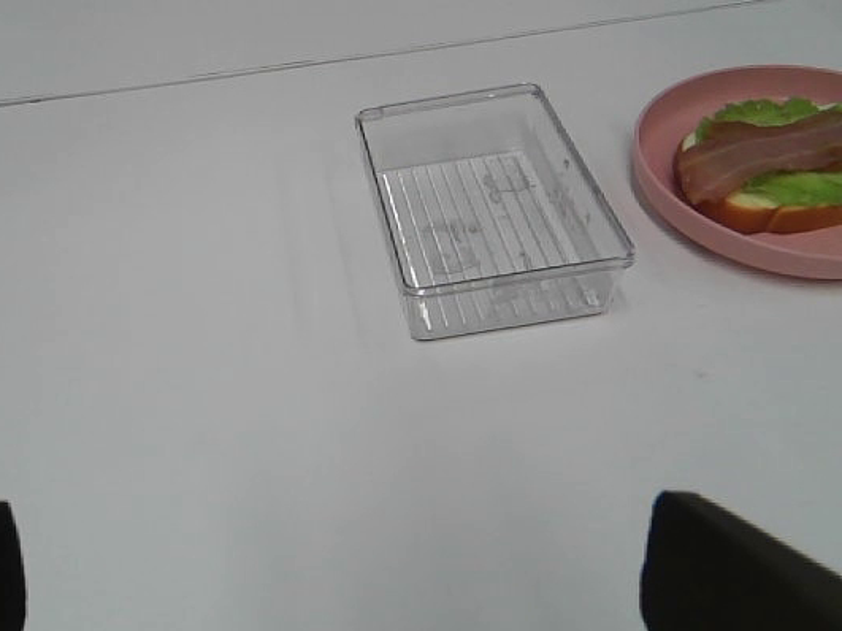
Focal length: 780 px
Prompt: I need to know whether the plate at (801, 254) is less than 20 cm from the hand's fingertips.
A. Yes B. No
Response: B

